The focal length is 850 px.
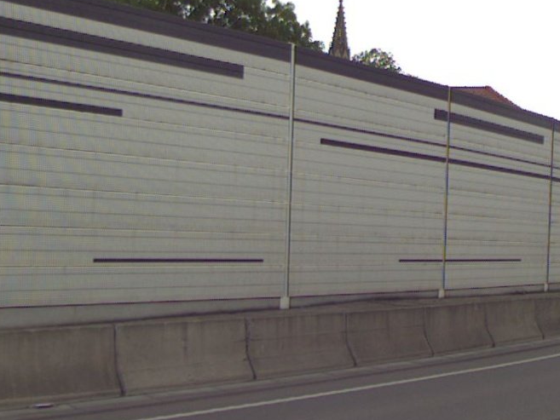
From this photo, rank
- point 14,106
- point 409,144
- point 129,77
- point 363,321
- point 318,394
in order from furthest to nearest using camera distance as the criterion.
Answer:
point 409,144 > point 363,321 > point 129,77 > point 14,106 > point 318,394

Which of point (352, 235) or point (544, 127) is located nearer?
point (352, 235)

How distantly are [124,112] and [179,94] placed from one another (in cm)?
95

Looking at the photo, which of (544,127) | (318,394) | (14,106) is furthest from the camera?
(544,127)

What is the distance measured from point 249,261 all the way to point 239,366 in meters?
2.41

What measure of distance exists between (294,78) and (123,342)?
5561 mm

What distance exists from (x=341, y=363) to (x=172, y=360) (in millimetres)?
2928

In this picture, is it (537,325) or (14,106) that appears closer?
(14,106)

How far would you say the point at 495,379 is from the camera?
36.5 feet

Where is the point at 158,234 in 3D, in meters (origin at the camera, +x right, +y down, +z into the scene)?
(-1.74, 0.35, 12.29)

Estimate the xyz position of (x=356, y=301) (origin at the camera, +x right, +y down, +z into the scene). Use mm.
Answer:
(1374, 1564, 14986)

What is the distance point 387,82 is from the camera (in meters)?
15.7

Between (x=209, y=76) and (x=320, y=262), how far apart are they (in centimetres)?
364

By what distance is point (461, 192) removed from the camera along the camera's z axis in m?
17.4

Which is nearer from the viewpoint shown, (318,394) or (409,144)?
(318,394)

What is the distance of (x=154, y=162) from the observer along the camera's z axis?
1224cm

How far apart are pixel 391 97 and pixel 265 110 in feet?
10.6

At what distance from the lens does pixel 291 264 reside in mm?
13945

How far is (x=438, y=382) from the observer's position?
10846mm

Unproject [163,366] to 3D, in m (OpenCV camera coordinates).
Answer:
(-1.46, 1.89, 10.61)

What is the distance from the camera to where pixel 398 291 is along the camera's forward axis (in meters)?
16.0

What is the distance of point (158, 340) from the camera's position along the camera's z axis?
10655 millimetres

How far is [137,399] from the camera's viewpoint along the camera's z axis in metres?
9.86
